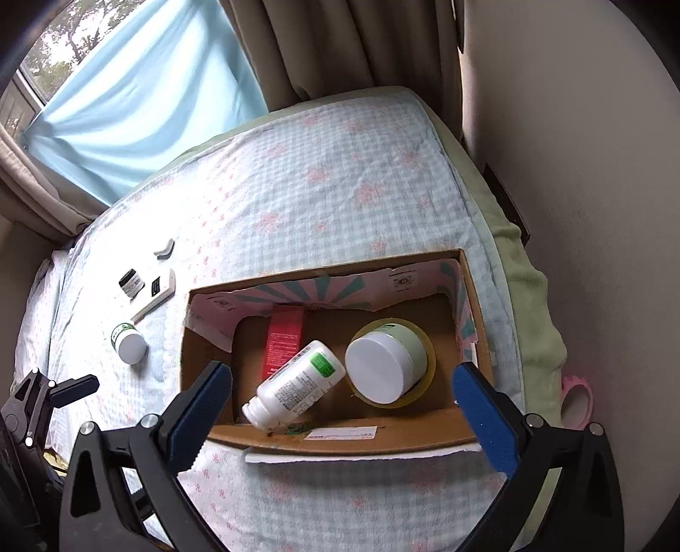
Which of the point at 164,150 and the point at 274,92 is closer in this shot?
the point at 274,92

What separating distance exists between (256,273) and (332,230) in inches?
5.26

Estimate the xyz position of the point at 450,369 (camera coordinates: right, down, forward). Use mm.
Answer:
(124, 89, 265)

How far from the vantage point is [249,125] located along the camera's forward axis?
0.580 m

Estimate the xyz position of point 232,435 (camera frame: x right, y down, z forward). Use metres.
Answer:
(-0.115, 0.155, 0.229)

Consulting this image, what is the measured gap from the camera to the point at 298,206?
1.357 feet

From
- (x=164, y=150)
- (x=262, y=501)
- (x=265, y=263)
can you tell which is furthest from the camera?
(x=164, y=150)

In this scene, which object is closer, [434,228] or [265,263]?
[434,228]

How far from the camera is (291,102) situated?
0.616m

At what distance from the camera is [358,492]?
23.7 cm

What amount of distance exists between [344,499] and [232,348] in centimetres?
25.5

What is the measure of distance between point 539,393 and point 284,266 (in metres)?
0.397

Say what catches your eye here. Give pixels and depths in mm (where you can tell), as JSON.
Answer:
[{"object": "red carton", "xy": [285, 336], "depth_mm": 296}, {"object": "cardboard box", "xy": [425, 435], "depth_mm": 187}, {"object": "dark-lidded pot", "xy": [131, 283], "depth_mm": 430}, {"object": "small white-lidded jar", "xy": [128, 342], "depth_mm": 361}, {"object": "wall", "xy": [574, 170]}, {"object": "yellow tape roll", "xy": [426, 381], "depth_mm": 233}]

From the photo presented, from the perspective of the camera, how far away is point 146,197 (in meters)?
0.601

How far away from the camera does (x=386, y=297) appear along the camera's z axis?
288 millimetres

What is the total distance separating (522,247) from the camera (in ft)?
1.073

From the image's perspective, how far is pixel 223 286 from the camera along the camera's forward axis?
278mm

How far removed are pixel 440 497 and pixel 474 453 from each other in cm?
6.6
